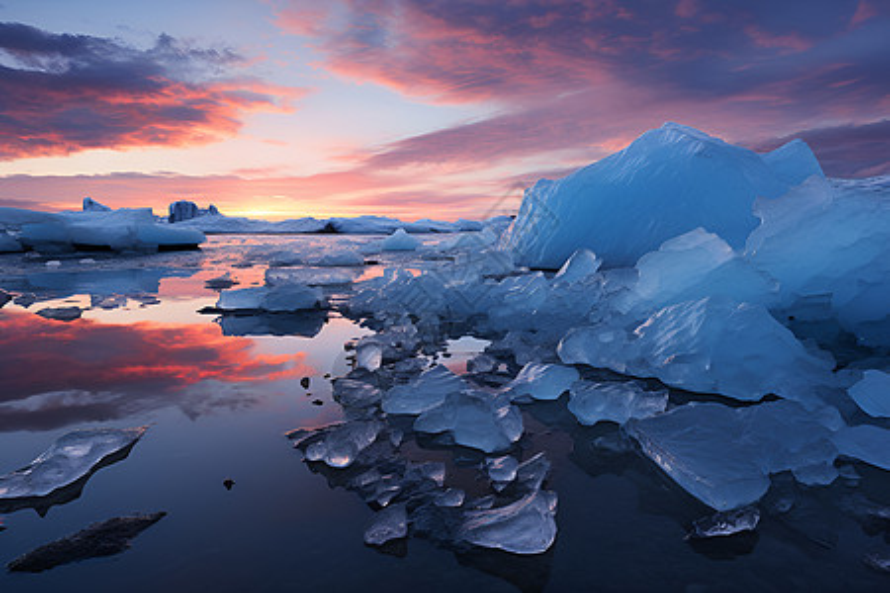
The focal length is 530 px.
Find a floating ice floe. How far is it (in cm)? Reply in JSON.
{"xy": [707, 352], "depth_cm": 400.3}
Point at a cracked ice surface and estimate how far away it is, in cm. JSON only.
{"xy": [738, 447], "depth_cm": 278.4}
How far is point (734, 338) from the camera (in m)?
3.96
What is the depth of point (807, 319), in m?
5.63
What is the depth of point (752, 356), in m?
3.85
